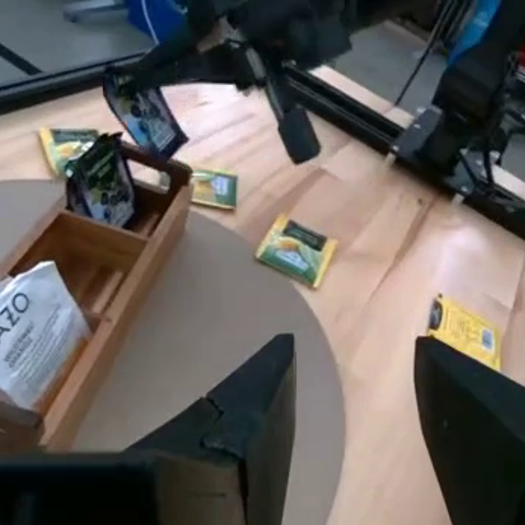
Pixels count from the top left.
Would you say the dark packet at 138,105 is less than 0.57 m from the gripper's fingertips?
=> yes
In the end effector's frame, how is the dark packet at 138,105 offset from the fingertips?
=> 0.125 m left, then 0.052 m up, then 0.241 m forward
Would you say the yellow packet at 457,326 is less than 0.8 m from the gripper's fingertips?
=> yes
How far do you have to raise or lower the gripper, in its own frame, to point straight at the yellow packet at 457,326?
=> 0.156 m down
